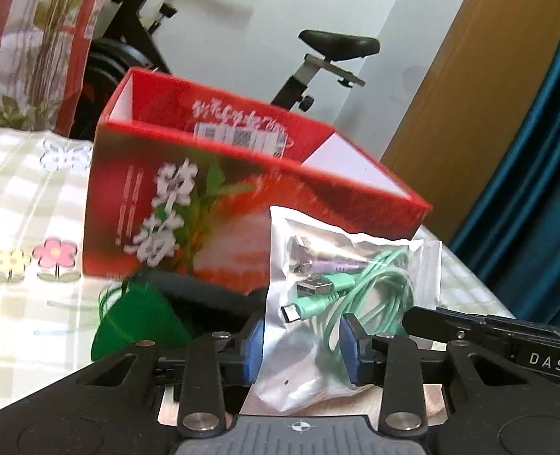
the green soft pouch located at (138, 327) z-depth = 0.169 meters
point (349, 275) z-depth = 0.160 meters
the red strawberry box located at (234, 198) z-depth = 0.248 meters
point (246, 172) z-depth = 0.240 meters
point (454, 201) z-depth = 0.858 meters
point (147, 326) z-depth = 0.172 meters
